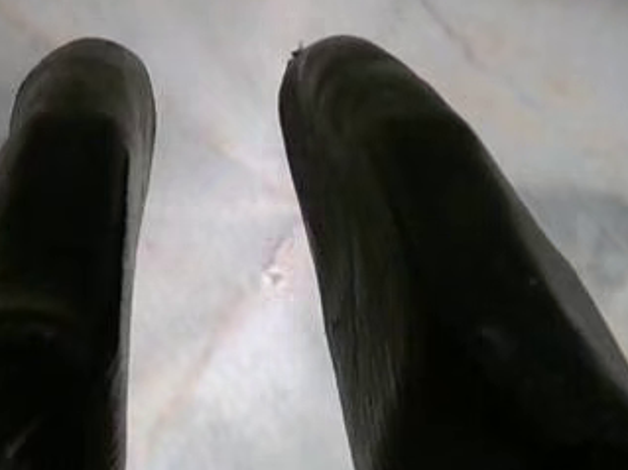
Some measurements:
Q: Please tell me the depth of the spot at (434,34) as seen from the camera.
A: The depth is 65.7 cm.
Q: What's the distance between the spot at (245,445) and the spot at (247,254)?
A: Looks like 16.0 cm.
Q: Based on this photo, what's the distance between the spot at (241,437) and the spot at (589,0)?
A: Approximately 46.6 cm.
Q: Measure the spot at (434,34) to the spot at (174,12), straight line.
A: Best guess: 21.4 cm.
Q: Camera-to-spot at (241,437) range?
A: Maybe 66.9 cm.
